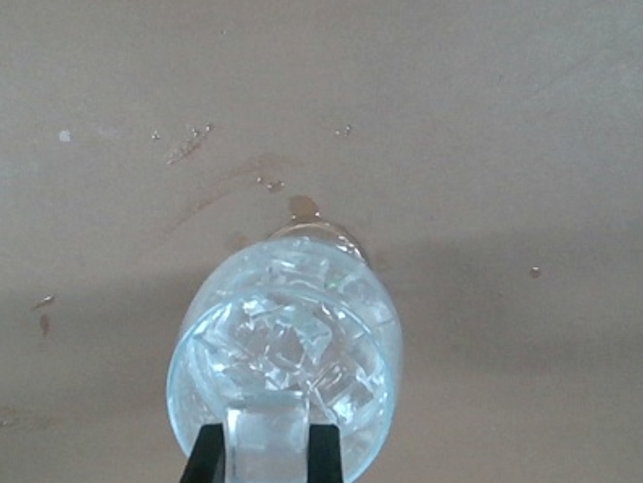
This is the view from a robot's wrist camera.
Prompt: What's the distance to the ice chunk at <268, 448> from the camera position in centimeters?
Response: 15.2 cm

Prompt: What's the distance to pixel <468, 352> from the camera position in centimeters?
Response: 37.1 cm

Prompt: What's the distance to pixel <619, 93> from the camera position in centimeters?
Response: 35.2 cm

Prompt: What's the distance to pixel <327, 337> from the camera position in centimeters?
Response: 18.0 cm

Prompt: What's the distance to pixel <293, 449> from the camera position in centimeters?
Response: 15.2 cm

